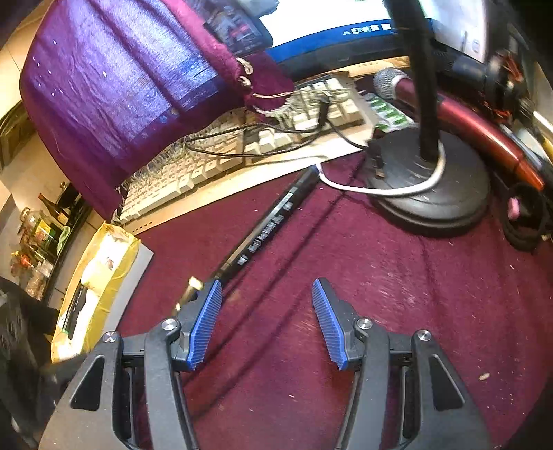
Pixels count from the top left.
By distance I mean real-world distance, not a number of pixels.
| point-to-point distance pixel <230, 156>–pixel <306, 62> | 7 inches |
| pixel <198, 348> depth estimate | 3 inches |
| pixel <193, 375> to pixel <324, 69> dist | 15 inches |
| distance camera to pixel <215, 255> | 7 inches |
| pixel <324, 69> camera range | 9 inches |
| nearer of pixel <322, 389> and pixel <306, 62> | pixel <322, 389> |
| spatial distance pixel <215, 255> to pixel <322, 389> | 6 inches |
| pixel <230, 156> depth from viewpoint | 9 inches |
